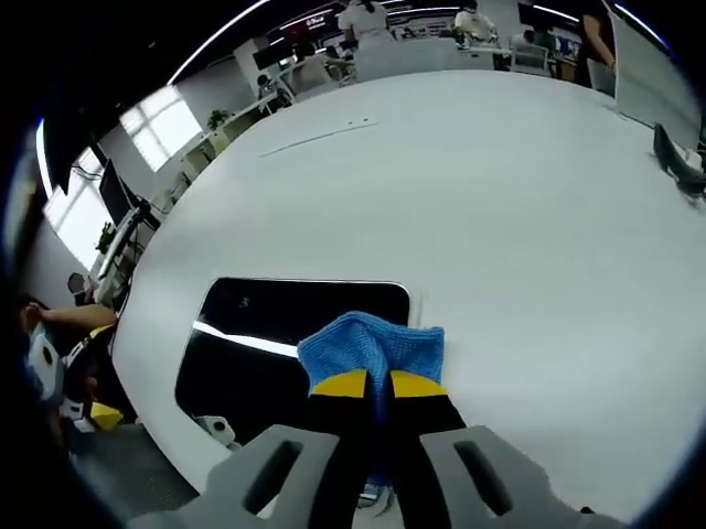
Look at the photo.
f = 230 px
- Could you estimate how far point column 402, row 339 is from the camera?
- Close to 10.9cm.
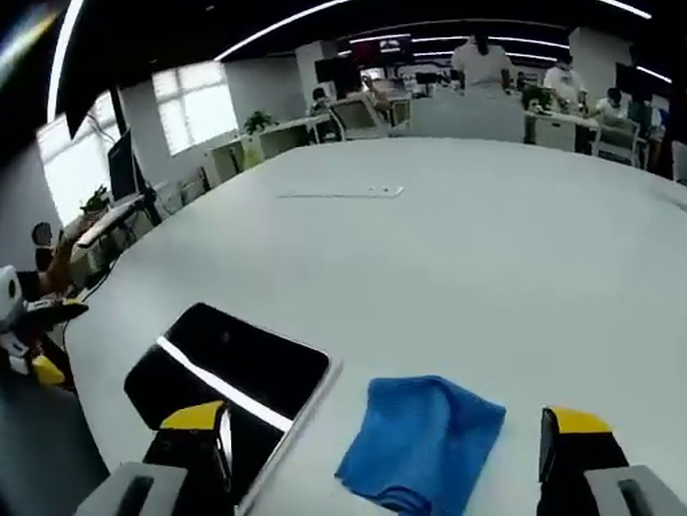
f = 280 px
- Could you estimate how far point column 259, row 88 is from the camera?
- Close to 445.1cm.
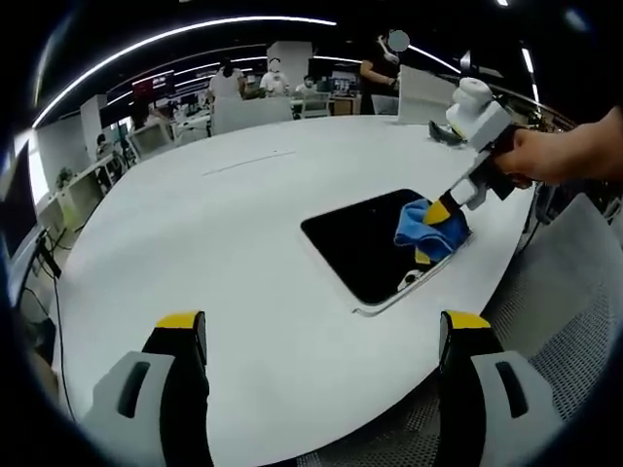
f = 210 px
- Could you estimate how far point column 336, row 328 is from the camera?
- Close to 18.4cm.
